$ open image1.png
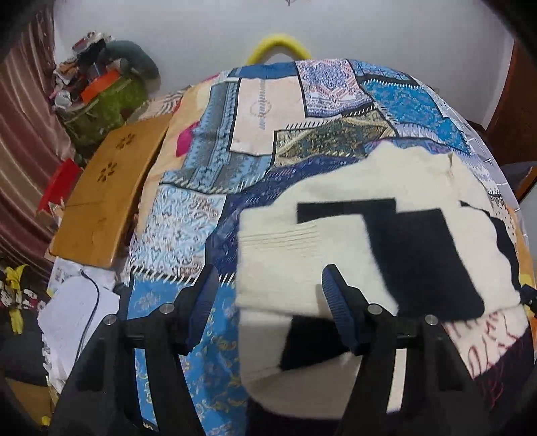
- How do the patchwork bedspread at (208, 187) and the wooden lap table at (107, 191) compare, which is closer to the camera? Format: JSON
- {"value": "patchwork bedspread"}
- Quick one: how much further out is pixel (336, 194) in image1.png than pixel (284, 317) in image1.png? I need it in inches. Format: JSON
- {"value_in": 2.3}
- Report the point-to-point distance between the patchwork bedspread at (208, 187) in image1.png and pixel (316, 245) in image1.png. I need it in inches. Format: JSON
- {"value_in": 8.5}
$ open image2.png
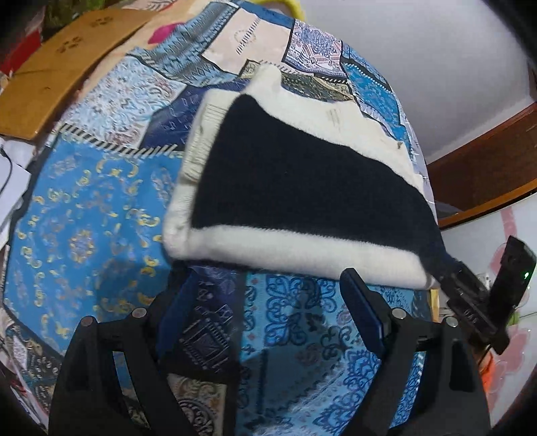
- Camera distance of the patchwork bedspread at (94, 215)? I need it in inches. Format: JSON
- {"value_in": 5.1}
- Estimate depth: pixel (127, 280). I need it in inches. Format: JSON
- {"value_in": 4.4}
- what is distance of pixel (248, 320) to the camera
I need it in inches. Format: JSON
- {"value_in": 4.6}
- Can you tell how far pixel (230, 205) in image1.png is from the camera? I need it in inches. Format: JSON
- {"value_in": 11.3}
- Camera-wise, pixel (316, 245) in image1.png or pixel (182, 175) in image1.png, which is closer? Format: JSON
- {"value": "pixel (316, 245) in image1.png"}
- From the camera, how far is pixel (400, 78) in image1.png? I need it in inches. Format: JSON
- {"value_in": 16.7}
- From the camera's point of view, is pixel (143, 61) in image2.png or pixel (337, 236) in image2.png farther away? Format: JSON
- {"value": "pixel (143, 61) in image2.png"}
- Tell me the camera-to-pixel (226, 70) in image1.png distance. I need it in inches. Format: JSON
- {"value_in": 43.5}
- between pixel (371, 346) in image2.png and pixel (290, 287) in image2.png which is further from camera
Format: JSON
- {"value": "pixel (290, 287) in image2.png"}
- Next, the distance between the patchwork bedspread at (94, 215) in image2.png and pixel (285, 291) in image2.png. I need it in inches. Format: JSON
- {"value_in": 6.7}
